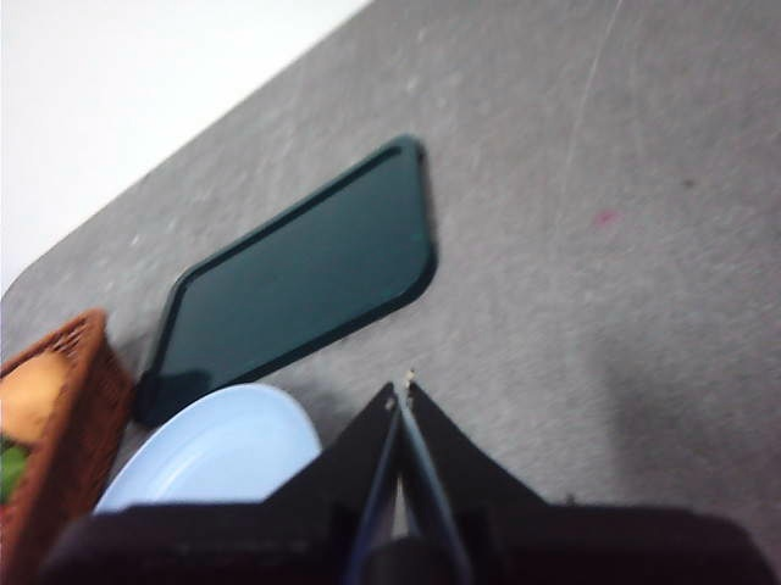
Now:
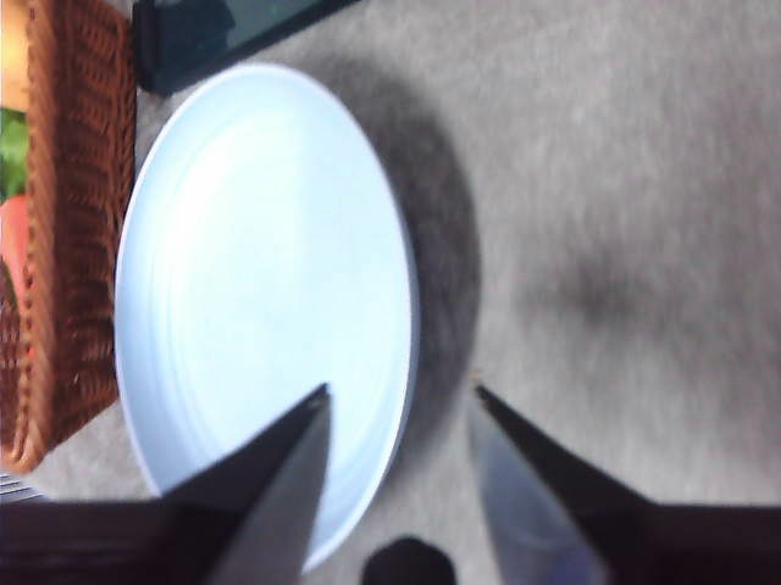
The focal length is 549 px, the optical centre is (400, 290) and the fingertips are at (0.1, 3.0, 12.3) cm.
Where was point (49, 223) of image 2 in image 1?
[26, 515]
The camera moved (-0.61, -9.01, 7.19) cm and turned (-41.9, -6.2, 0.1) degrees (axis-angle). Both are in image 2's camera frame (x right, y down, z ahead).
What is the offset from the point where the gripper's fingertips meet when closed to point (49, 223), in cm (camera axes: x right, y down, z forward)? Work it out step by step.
Match in image 1: (26, 515)
Lens distortion: small
With the camera's turn undone = (26, 515) rotated by (41.9, 6.2, -0.1) degrees = (114, 94)
Parallax in y = 94 − 223 = -129 px
Pixels from centre = 94 − 290 = -196 px
Depth = (focal length × move down − pixels from centre × move ahead) ÷ parallax = (549 × (-9.01) − (-196) × 7.19) ÷ (-129) = (-4946.49 − (-1409.24)) ÷ (-129) = -3537.25 ÷ (-129) = 27.4 cm
Right of the camera = (x − centre x) × depth ÷ focal length = (49 − 400) × 27.4 ÷ 549 = -17.5 cm
Down from the camera = (y − centre y) × depth ÷ focal length = (223 − 290) × 27.4 ÷ 549 = -3.3 cm
From the fingertips = (right, down, depth) − fingertips = (-17.5, -3.3, 27.4) − (0.1, 3.0, 12.3) = (-17.6, -6.3, 15.1) cm
Between the fingers? no
